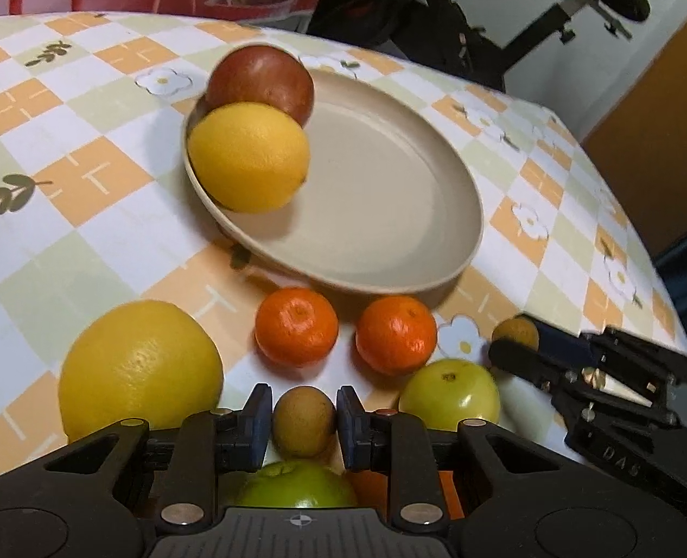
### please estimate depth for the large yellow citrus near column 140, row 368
The photo places the large yellow citrus near column 140, row 368 at a depth of 4.4 in.

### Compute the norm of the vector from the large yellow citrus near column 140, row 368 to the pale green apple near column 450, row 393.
The segment joining the large yellow citrus near column 140, row 368 and the pale green apple near column 450, row 393 has a length of 4.7 in.

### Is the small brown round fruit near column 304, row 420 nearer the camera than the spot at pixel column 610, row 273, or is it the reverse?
The small brown round fruit near column 304, row 420 and the spot at pixel column 610, row 273 differ in depth, and the closer of them is the small brown round fruit near column 304, row 420.

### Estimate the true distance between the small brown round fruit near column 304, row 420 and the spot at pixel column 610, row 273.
The actual distance between the small brown round fruit near column 304, row 420 and the spot at pixel column 610, row 273 is close to 14.2 in.

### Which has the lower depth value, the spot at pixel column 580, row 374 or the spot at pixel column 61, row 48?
Looking at the spot at pixel column 580, row 374 and the spot at pixel column 61, row 48, the camera sits closer to the spot at pixel column 580, row 374.

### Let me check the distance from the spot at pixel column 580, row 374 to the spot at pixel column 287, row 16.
The distance from the spot at pixel column 580, row 374 to the spot at pixel column 287, row 16 is 48.8 in.

